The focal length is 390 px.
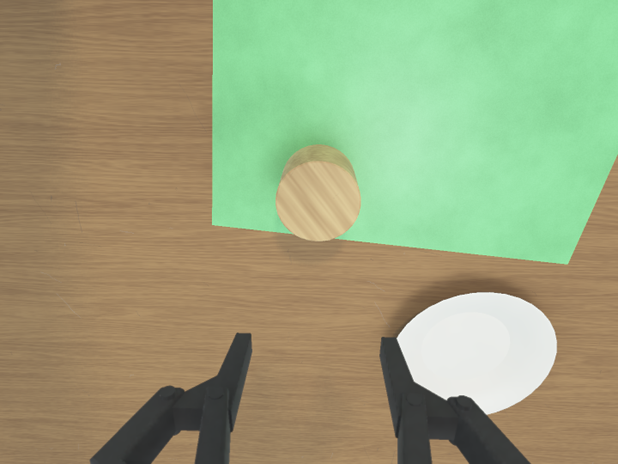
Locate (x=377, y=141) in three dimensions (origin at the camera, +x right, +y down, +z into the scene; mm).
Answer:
(49, -65, 278)

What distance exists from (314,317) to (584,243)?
22.7 centimetres

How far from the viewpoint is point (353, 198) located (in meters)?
0.25

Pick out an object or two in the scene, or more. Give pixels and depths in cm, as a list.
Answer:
- cylinder [318,193]: 24.6 cm
- plate [480,349]: 35.1 cm

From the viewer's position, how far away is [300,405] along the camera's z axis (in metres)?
0.39

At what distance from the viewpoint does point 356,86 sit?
0.26 m

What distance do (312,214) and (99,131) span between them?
16.8 cm

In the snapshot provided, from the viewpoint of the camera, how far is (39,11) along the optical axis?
249mm

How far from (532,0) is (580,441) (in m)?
0.42

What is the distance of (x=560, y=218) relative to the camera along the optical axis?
0.30 metres

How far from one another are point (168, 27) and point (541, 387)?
1.440 feet

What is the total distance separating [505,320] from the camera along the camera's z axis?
33.3 cm

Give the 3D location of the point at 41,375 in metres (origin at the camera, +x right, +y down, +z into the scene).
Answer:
(-0.265, 0.143, 0.385)

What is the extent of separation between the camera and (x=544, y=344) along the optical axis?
0.33m

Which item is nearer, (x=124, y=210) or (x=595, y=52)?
(x=595, y=52)

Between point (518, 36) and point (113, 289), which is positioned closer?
point (518, 36)

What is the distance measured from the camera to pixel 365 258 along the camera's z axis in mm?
319

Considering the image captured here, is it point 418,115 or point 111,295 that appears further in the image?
point 111,295
